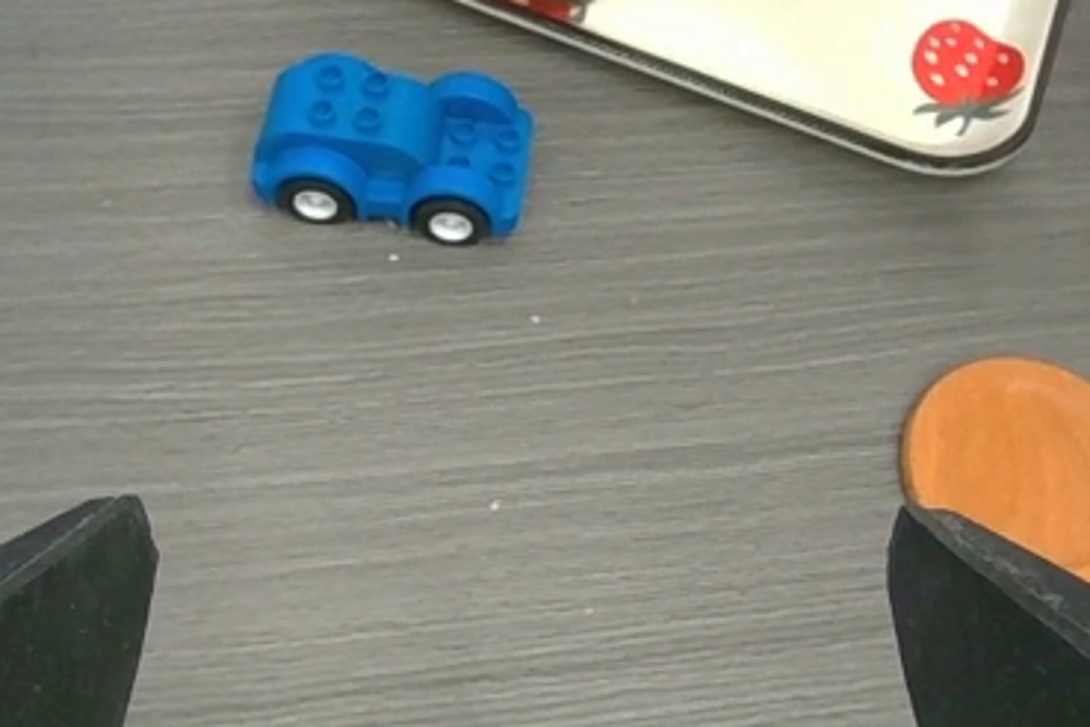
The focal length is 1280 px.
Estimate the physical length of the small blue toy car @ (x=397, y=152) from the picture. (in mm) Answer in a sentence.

The longest side of the small blue toy car @ (x=397, y=152) is approximately 92 mm.

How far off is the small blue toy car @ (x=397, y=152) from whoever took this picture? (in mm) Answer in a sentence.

The small blue toy car @ (x=397, y=152) lies at roughly 437 mm from the camera.

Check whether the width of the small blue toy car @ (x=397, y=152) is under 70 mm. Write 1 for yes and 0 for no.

1

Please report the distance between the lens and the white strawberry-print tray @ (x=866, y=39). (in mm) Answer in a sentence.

The camera is separated from the white strawberry-print tray @ (x=866, y=39) by 531 mm.

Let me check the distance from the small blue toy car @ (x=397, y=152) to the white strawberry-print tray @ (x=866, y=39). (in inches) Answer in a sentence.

Measured in 3D, the distance from the small blue toy car @ (x=397, y=152) to the white strawberry-print tray @ (x=866, y=39) is 9 in.

